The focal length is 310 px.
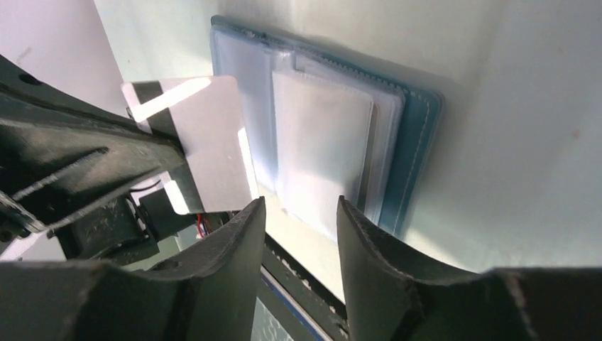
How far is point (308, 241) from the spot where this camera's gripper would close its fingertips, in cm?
8.4

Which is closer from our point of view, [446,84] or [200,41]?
[446,84]

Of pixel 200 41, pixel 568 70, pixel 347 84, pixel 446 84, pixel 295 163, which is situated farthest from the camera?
pixel 200 41

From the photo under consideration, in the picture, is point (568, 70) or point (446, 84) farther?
point (446, 84)

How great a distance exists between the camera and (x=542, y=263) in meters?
0.10

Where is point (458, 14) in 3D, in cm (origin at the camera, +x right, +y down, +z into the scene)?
(4.6, -4.6, 9.0)

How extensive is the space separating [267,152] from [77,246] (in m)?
0.28

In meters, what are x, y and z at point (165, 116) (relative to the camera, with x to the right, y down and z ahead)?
(-0.069, -0.027, 0.152)

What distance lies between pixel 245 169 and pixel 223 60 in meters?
0.07

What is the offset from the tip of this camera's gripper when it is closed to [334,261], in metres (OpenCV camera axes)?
(0.023, 0.044, 0.057)

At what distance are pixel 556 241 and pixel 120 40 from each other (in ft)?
1.72

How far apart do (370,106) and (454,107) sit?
29 millimetres

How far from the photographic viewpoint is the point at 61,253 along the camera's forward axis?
1.112 feet

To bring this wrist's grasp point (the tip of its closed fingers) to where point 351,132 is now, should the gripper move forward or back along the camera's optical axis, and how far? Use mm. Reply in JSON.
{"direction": "back", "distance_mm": 21}

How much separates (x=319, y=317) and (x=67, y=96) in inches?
9.32

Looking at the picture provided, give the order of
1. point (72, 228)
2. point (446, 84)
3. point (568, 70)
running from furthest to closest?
1. point (72, 228)
2. point (446, 84)
3. point (568, 70)

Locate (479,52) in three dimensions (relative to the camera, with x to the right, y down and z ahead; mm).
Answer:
(52, -35, 90)

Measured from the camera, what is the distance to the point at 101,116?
152 millimetres

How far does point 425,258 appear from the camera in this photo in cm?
7.8

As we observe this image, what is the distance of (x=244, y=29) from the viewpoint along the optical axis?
17.8 cm

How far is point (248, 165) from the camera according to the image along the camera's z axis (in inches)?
6.65

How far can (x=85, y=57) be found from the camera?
1.730 feet

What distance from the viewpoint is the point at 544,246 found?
9.7 cm

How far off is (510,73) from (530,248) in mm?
58

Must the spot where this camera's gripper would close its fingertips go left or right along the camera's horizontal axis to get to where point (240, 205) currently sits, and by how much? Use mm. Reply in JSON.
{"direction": "left", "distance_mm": 36}

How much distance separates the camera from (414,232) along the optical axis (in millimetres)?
138

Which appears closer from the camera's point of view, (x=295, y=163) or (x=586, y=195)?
(x=586, y=195)
